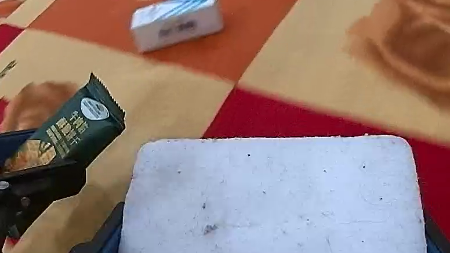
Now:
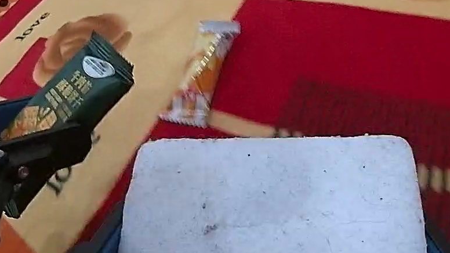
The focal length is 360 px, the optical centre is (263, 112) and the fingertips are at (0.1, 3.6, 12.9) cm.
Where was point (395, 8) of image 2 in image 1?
[426, 129]
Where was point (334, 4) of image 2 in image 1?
[345, 114]
